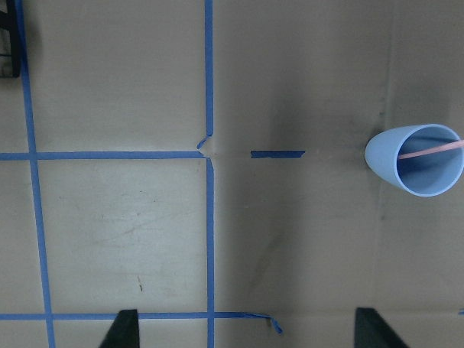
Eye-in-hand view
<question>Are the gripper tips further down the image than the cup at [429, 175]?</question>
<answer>yes</answer>
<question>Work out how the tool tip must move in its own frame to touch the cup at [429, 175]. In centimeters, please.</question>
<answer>23.9 cm right, 4.0 cm up, 27.2 cm forward</answer>
